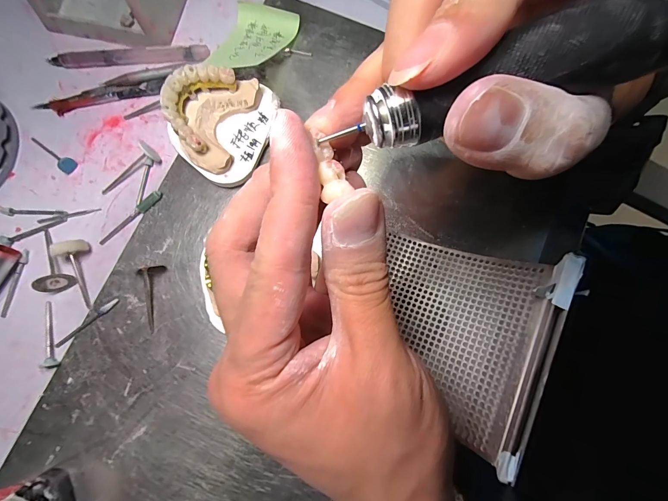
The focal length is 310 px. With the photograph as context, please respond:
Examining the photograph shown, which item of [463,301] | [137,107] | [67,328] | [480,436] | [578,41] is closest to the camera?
[578,41]

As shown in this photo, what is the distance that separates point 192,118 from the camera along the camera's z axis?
211 mm

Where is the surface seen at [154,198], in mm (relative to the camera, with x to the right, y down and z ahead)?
(-126, -36, 218)

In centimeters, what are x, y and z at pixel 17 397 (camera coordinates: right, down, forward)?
(-20.2, 9.4, 19.8)

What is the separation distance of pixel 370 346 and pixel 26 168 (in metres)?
0.287

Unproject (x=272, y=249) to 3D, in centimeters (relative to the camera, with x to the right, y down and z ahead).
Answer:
(-1.7, 0.0, 8.4)

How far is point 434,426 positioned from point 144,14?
303 mm

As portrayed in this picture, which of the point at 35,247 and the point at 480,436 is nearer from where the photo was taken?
the point at 480,436

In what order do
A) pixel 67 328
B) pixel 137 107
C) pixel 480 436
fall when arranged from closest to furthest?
pixel 480 436
pixel 67 328
pixel 137 107

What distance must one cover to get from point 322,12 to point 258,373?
0.919ft

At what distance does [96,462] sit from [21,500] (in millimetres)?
37

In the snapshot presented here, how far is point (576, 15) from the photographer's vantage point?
78mm

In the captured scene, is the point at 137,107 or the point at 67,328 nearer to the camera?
the point at 67,328

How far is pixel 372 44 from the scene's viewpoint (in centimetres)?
24.6

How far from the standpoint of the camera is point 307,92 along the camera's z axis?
0.787 feet

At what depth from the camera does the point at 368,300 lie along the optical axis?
0.095 m

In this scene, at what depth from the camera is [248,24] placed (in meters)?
0.247

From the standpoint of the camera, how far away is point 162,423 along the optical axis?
0.196 meters

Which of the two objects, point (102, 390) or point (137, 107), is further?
point (137, 107)

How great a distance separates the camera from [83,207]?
222mm

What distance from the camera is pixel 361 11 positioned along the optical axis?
25.1 cm

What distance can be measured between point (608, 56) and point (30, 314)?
317 millimetres

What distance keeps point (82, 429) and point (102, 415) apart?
0.014 meters
